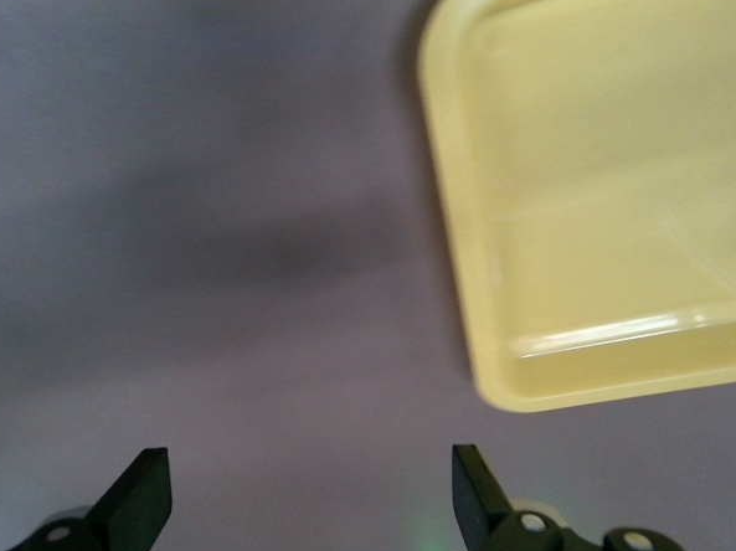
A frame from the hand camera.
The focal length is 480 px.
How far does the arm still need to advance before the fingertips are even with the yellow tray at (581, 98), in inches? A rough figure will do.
3 inches
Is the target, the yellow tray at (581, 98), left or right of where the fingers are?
right
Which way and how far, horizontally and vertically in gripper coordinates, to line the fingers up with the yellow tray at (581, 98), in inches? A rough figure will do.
right: 5 inches, then up: 5 inches
